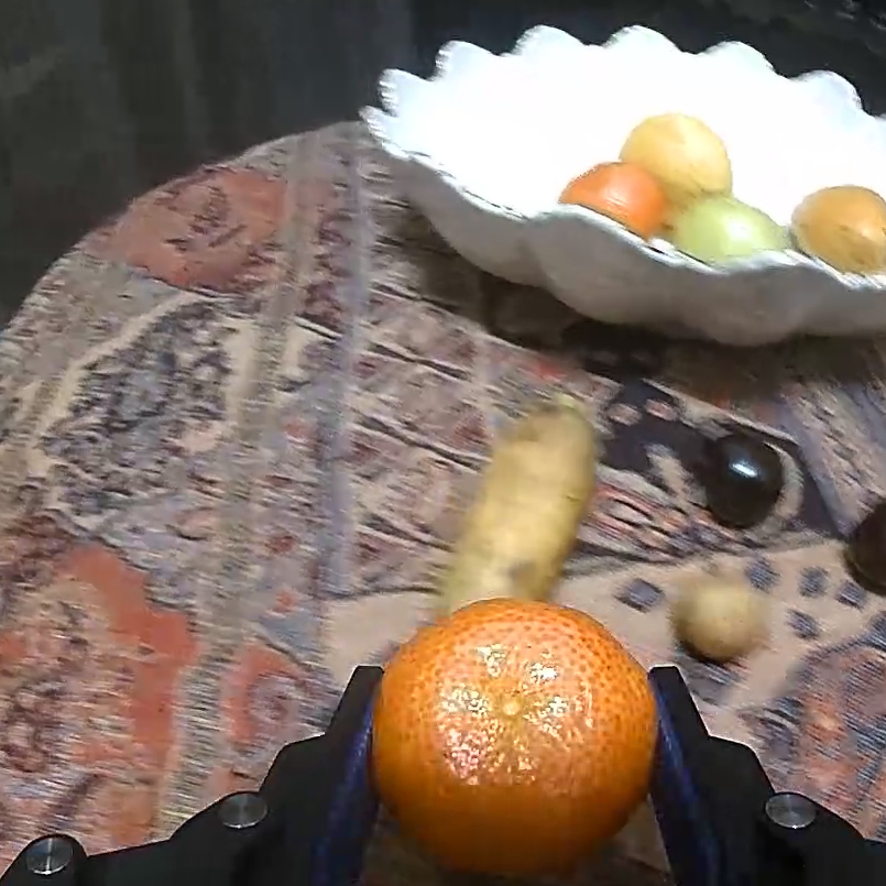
<question>Test: the orange at (513, 739) width greater than 80 mm?</question>
<answer>No</answer>
<question>Any idea how far the golden fruit at (843, 228) is from the patterned cloth at (195, 491)? Roughly is fine.</question>
<answer>276 mm</answer>
<question>Which has the lower depth value, the white scalloped bowl at (482, 143) or the patterned cloth at (195, 491)?</question>
<answer>The patterned cloth</answer>
<question>In the actual world, the white scalloped bowl at (482, 143) is how far from the orange at (513, 739)? Roughly is fine.</question>
<answer>316 mm</answer>
